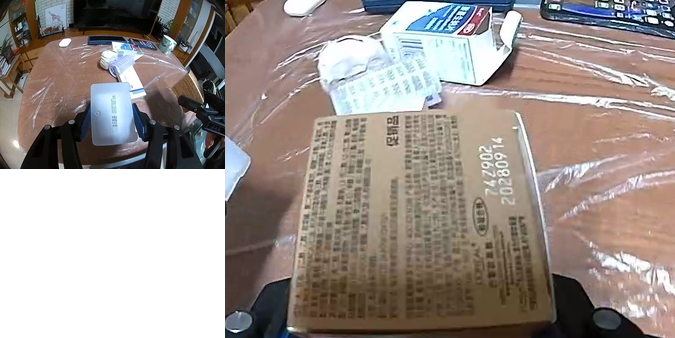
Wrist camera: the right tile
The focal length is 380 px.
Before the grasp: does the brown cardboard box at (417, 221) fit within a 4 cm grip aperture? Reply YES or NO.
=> NO
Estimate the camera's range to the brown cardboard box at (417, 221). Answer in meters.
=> about 0.083 m
